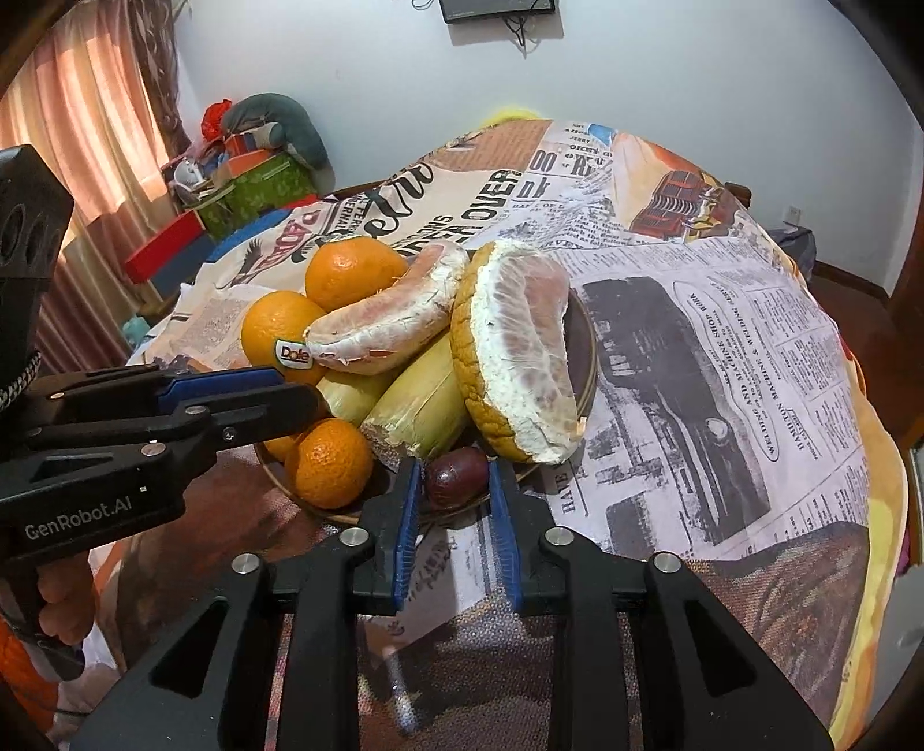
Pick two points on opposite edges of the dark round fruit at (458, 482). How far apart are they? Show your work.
Real size ~ 1.9 cm
Edges: (445, 455), (468, 501)
Apparent size = sqrt((468 - 445)**2 + (501 - 455)**2) = 51 px
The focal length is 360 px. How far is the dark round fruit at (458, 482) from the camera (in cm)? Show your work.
Depth = focal length * real size / apparent size = 360 * 1.9 / 51 = 13.4 cm
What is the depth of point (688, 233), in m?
0.26
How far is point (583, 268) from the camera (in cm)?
23.0
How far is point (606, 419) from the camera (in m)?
0.15
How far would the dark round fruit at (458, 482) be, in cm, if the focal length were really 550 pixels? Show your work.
Depth = focal length * real size / apparent size = 550 * 1.9 / 51 = 20.5 cm
